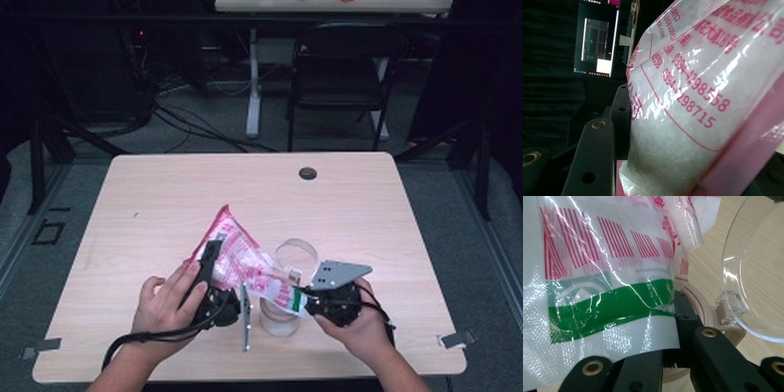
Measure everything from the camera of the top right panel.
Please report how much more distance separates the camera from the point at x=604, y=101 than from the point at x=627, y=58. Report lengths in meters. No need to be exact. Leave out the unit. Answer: 0.4
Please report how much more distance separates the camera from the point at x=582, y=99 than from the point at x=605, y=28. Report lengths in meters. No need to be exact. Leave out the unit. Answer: 0.4
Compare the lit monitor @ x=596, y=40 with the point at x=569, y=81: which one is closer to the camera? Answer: lit monitor @ x=596, y=40
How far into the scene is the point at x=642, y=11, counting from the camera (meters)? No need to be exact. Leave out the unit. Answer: 1.2
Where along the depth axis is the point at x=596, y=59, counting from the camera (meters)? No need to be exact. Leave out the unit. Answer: 1.9
